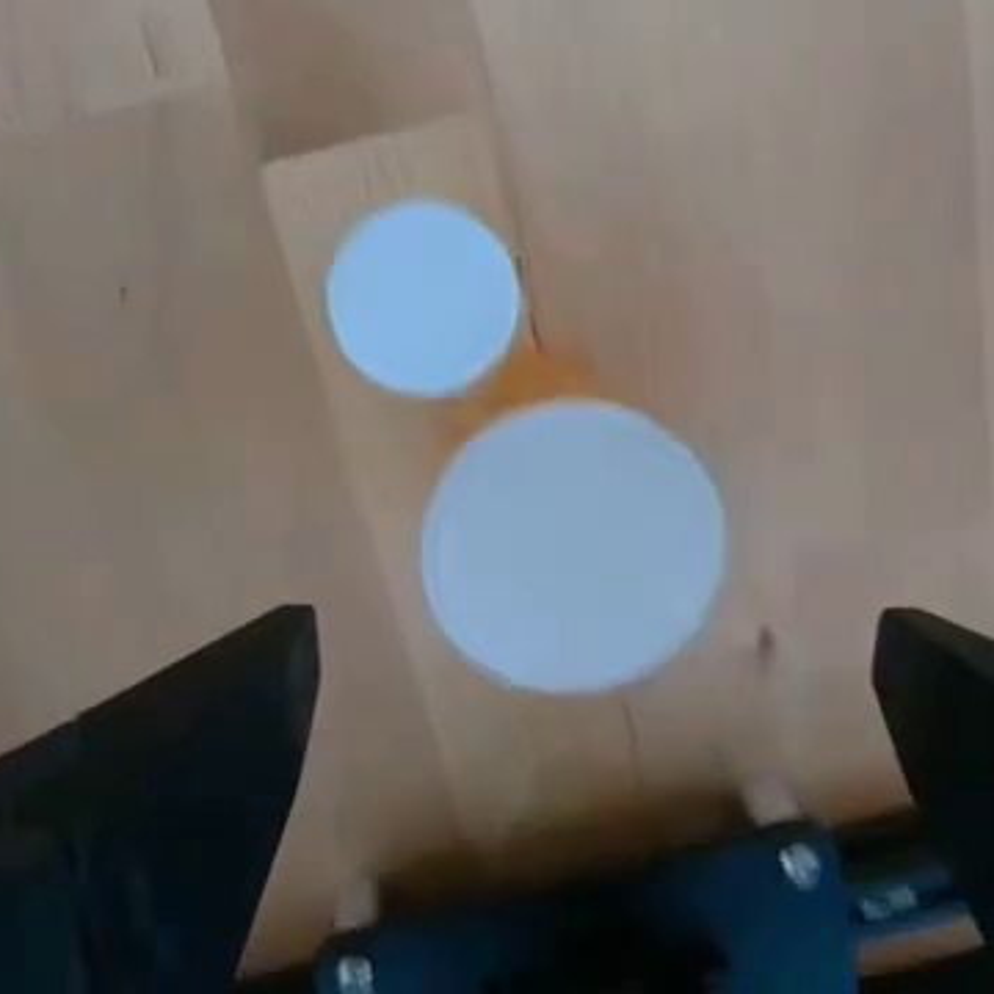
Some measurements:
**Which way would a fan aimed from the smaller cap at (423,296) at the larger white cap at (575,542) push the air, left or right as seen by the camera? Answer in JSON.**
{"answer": "right"}

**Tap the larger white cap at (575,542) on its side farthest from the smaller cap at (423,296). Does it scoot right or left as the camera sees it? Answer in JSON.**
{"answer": "left"}

